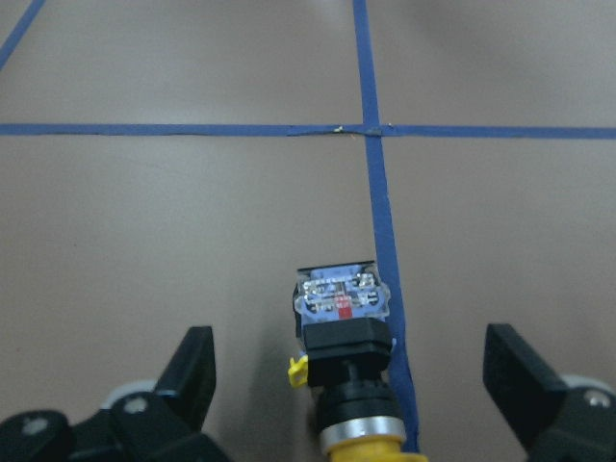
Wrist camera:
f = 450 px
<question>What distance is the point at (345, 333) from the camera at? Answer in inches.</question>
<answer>About 6 inches.</answer>
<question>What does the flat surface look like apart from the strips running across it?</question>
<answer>Plain and smooth</answer>
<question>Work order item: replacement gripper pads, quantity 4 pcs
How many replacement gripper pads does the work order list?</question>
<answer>The work order lists 4 pcs of replacement gripper pads.</answer>
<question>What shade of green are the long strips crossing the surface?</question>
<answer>The strips aren't green; they are blue.</answer>
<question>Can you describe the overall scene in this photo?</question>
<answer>A toy minifigure with a printed torso lies on a plain, light brownish surface marked with crossing strips of blue tape. Dark gripper parts reach in from the two lower corners.</answer>
